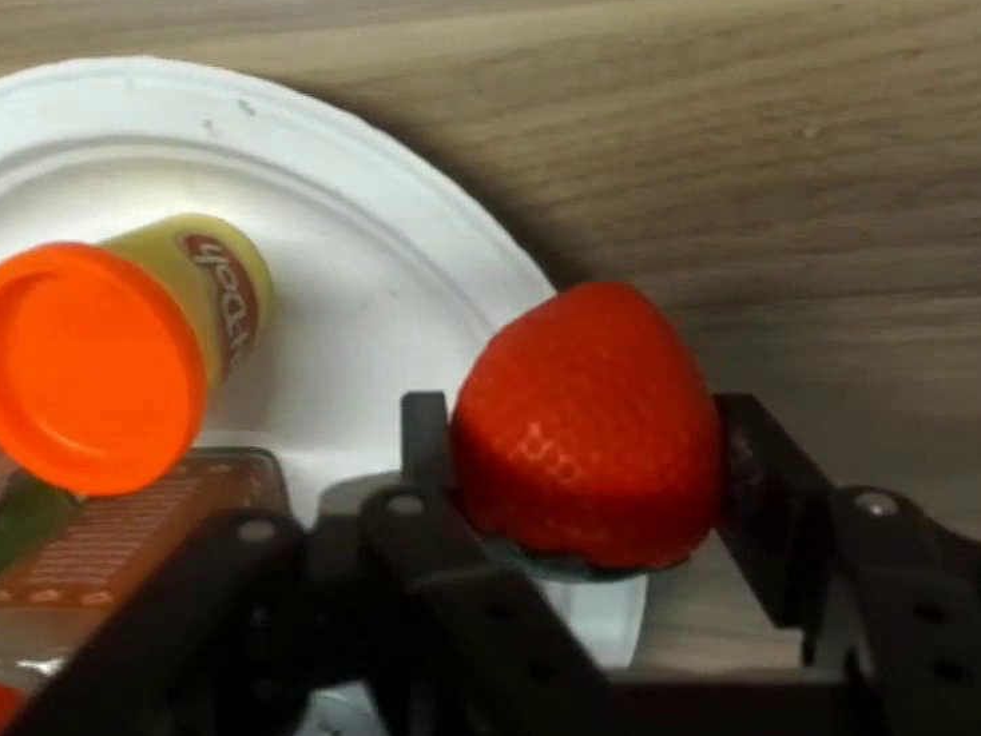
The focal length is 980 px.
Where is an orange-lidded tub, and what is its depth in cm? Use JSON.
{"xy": [86, 363], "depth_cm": 19.1}
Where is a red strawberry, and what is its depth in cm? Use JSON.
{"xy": [594, 409], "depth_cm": 14.7}
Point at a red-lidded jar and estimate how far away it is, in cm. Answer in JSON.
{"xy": [119, 542], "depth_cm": 20.6}
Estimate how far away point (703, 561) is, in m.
0.227
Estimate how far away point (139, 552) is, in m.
0.203
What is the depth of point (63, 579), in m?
0.194
